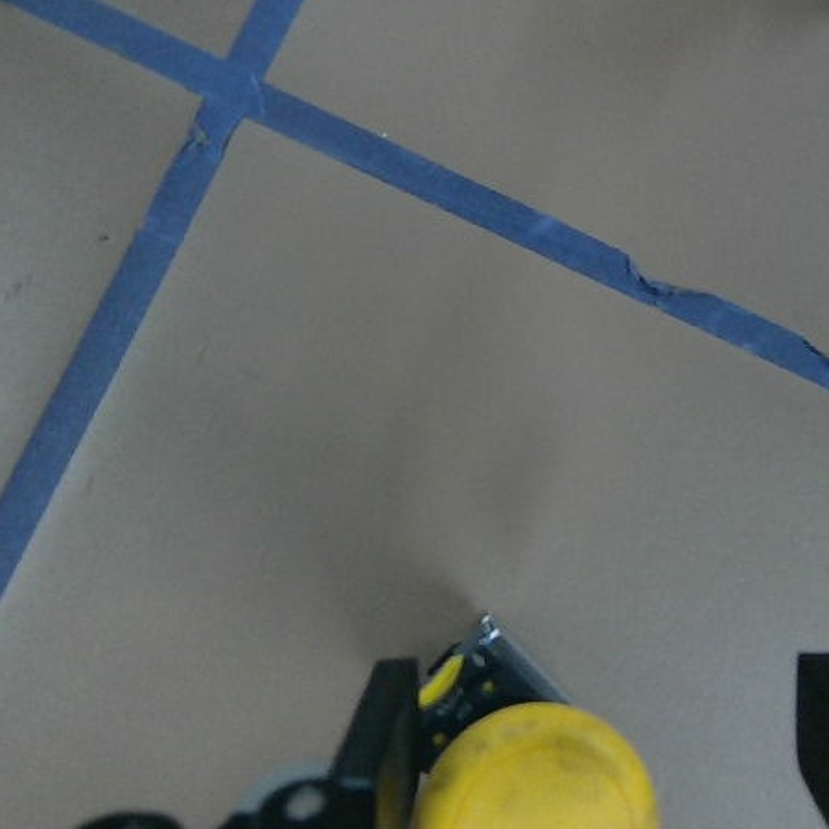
Left or right: where is the yellow cap at pixel x=535, y=765 relative to the jaws?
(a) right
(b) left
b

What vertical offset, in the gripper frame, lies between the yellow cap at pixel x=535, y=765 and the gripper's approach axis?
down 3 mm

